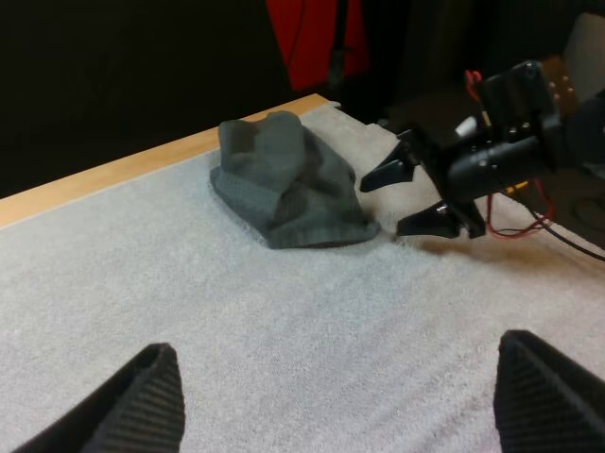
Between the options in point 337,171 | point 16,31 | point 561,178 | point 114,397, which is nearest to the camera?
point 114,397

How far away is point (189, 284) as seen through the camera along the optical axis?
0.60 meters

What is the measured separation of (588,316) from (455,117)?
33.78 inches

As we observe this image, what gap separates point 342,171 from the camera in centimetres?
71.9

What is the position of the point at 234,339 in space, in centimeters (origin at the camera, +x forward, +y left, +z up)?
(54.5, 7.5, -9.7)

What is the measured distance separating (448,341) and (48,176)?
76.4 cm

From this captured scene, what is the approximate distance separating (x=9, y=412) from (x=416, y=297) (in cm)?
38.7

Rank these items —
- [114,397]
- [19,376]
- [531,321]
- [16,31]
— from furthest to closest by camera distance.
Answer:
1. [16,31]
2. [531,321]
3. [19,376]
4. [114,397]

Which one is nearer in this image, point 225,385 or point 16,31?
point 225,385

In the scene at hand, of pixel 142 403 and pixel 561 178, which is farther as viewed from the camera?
pixel 561 178

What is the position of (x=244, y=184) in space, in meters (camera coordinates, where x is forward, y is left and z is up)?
(0.688, 0.084, 0.063)

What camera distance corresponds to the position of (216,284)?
23.57 inches

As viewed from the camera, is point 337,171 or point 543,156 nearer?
point 543,156

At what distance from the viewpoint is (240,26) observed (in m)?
1.14

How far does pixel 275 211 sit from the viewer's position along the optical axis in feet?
2.12

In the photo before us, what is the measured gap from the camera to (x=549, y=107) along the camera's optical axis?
0.52 m

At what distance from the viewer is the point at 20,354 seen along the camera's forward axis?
517mm

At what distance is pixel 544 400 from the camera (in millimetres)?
85

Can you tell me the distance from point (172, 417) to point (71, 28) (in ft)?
3.21

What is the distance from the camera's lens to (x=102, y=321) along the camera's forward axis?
55.2 cm

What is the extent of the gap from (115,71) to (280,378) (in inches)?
28.60

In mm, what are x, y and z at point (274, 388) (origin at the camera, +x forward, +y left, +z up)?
(507, 35, -133)

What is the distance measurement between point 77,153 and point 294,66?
1.738ft
